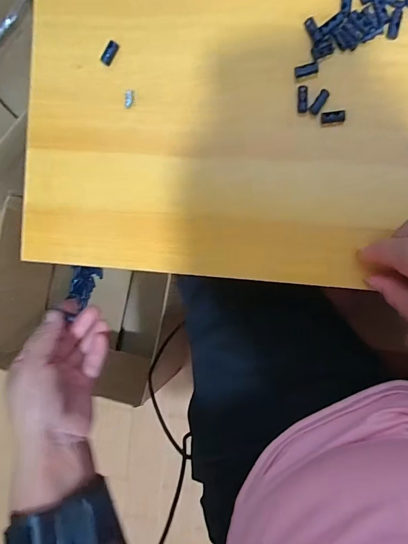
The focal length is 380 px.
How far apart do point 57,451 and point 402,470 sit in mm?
261

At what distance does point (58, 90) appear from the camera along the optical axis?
0.342 meters

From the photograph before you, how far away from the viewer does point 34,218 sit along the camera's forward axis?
345mm

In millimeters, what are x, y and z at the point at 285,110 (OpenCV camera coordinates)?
(65, -126, 303)

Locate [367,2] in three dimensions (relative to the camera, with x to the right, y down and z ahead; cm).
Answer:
(12.3, -20.0, 28.8)

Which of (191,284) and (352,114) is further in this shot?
(191,284)

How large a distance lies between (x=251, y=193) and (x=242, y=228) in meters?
0.029

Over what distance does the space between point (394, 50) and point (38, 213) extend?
311 mm

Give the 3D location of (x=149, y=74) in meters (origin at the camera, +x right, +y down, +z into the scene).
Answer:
(-0.043, -0.160, 0.330)

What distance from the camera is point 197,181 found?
12.62 inches

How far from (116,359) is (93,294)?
0.491ft

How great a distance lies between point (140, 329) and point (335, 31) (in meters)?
0.672

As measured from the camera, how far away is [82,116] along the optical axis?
0.338m

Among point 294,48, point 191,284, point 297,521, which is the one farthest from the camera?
point 191,284

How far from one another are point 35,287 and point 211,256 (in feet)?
1.751

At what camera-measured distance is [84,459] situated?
32.5 cm

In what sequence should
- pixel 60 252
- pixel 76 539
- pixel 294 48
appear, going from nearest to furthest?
pixel 76 539 < pixel 294 48 < pixel 60 252

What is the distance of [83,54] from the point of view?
0.342 m

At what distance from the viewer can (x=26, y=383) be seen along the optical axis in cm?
31.5

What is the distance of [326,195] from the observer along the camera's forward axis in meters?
0.301

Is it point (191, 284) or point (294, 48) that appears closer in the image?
point (294, 48)

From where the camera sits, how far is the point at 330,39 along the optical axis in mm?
293

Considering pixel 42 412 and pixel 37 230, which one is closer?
pixel 42 412
